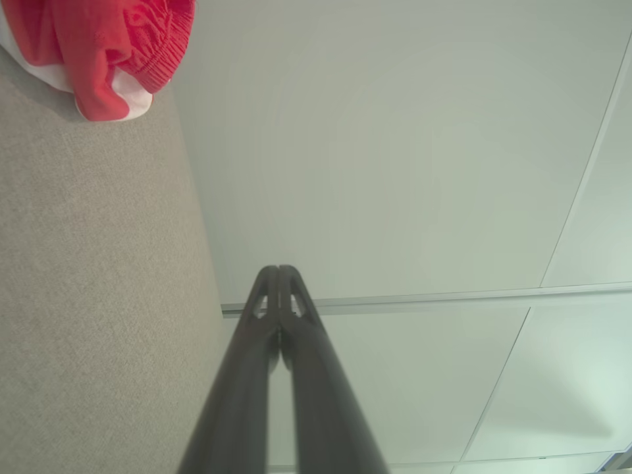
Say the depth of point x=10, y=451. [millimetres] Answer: 140 mm
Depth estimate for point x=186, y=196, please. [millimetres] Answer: 378 mm
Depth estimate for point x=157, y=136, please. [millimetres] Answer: 301 mm
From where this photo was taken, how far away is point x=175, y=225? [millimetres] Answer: 334 mm
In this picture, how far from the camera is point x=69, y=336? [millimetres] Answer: 176 mm
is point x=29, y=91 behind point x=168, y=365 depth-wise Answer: no
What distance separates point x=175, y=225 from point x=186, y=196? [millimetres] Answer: 57 mm
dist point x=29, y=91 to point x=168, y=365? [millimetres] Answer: 253 mm
